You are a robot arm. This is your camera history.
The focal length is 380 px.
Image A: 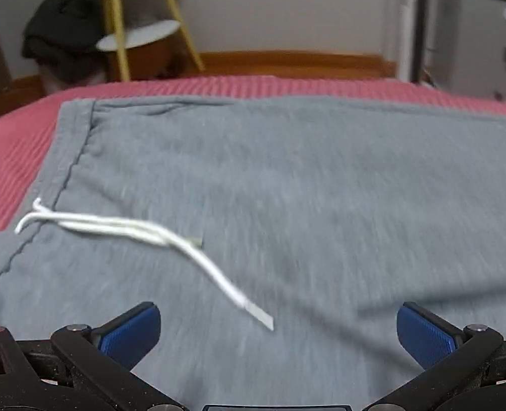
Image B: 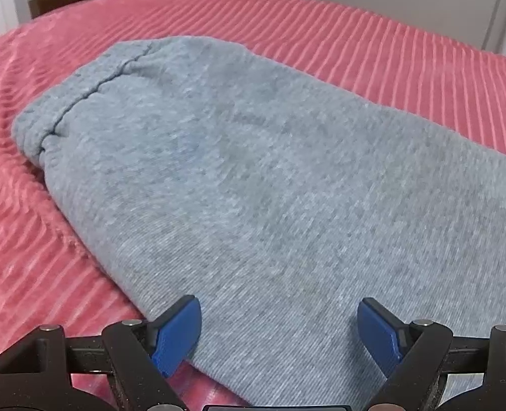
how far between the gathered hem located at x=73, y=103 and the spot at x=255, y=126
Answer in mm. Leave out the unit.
133
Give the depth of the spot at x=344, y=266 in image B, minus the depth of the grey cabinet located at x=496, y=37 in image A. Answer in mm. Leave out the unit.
-832
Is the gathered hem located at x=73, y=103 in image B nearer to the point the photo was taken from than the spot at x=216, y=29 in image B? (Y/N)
Y
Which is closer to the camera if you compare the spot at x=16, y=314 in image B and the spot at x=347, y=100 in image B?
spot at x=16, y=314 in image B
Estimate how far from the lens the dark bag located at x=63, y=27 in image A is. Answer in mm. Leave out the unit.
1476
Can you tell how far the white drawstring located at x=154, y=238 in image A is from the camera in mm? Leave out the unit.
278
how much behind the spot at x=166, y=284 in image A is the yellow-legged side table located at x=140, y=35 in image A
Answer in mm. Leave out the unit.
1280
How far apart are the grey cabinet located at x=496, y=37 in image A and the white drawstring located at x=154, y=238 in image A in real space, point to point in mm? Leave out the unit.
1321
